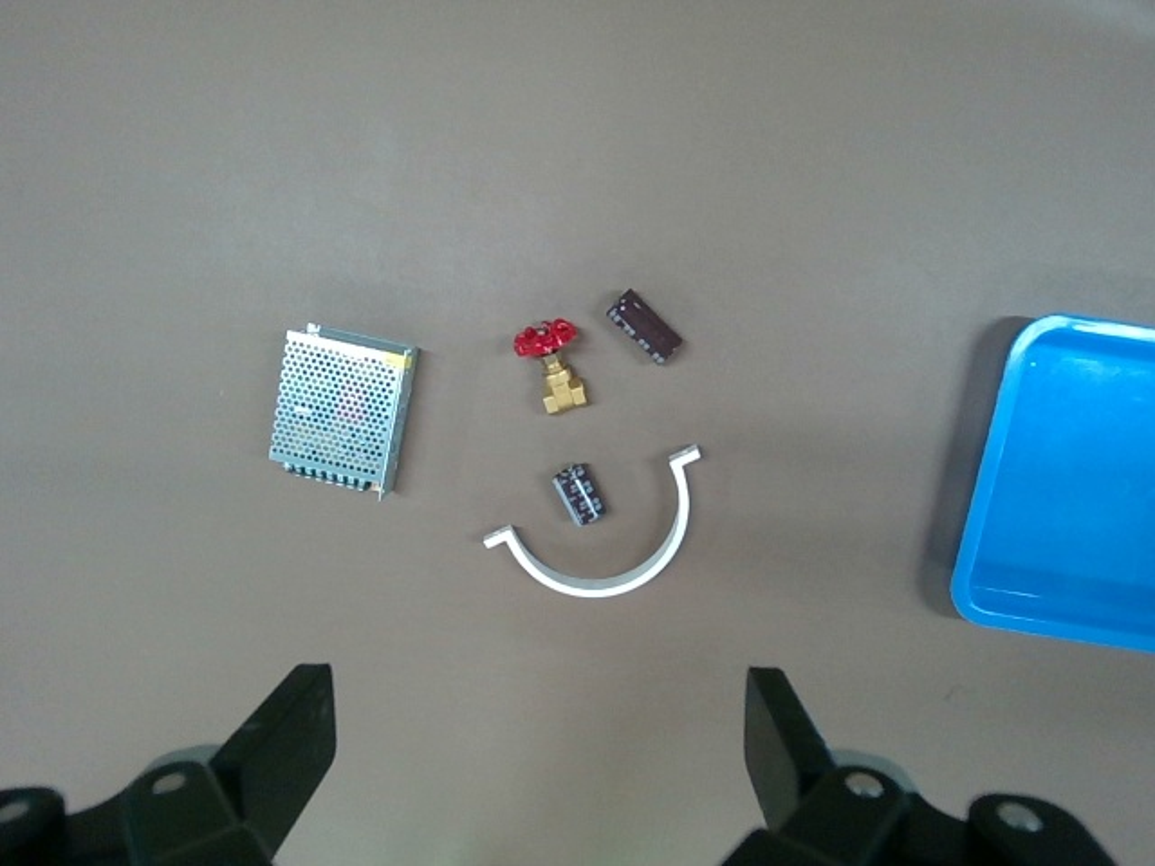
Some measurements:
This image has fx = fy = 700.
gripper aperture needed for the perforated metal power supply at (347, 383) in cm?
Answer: 10.4
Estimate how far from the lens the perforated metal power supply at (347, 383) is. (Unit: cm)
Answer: 57.1
